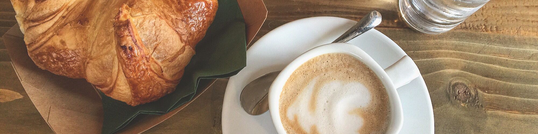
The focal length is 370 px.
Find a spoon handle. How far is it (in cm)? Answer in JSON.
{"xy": [361, 26], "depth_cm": 27.7}
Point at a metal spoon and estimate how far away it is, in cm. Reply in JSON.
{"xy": [263, 82], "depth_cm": 29.3}
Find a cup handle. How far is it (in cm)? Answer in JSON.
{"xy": [402, 71], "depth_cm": 25.3}
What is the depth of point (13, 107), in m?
0.318
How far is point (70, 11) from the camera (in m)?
0.260
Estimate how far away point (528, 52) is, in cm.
32.6
